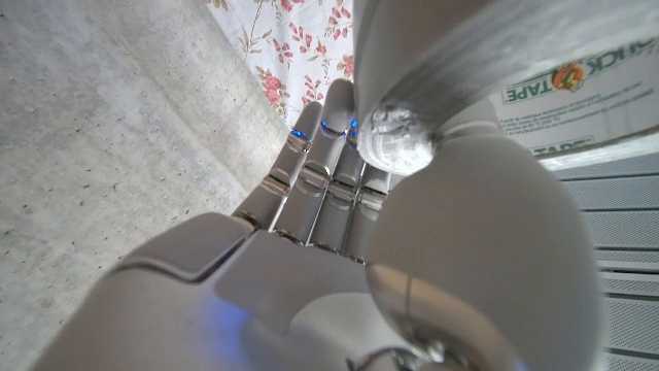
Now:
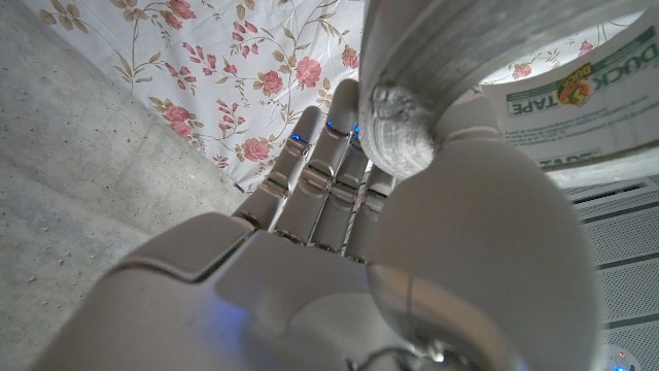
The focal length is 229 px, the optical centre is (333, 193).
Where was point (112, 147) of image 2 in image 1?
[223, 102]
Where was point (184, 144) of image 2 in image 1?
[272, 112]
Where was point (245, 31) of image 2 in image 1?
[340, 16]
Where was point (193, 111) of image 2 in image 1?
[284, 83]
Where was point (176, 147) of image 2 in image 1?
[265, 114]
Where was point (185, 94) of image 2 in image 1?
[282, 67]
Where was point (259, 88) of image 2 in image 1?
[341, 69]
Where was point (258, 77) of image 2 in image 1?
[343, 59]
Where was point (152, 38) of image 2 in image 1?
[269, 18]
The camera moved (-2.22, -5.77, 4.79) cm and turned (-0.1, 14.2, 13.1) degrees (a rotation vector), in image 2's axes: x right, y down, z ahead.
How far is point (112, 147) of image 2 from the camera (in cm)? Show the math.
In image 1: (223, 102)
Lens distortion: small, but non-square pixels can throw off triangulation
Depth by eye ~ 56.2 cm
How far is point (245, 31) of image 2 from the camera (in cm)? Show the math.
In image 1: (340, 16)
Lens distortion: small, but non-square pixels can throw off triangulation
Depth by eye ~ 45.3 cm
